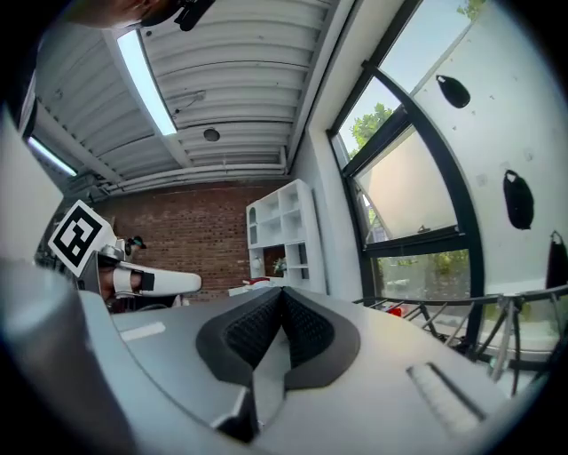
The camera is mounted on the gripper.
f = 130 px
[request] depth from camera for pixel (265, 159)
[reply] 93.0 inches
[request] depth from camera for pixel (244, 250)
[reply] 81.9 inches
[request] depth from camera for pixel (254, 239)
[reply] 73.3 inches
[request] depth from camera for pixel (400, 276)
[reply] 33.4 inches
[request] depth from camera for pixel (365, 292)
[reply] 41.8 inches
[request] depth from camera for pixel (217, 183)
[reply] 88.8 inches
